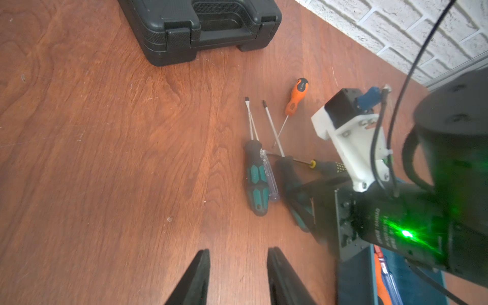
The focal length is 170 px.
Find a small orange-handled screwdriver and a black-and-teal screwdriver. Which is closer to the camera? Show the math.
Small orange-handled screwdriver: at (300, 88), depth ≈ 32.3 cm
Black-and-teal screwdriver: at (258, 187), depth ≈ 22.9 cm
Compare the depths: 22.9 < 32.3
Closer to the camera: black-and-teal screwdriver
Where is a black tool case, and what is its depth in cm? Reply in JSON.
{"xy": [177, 28], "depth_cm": 21.4}
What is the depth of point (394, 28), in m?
0.51
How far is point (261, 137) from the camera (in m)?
0.29
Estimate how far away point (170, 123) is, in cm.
23.6
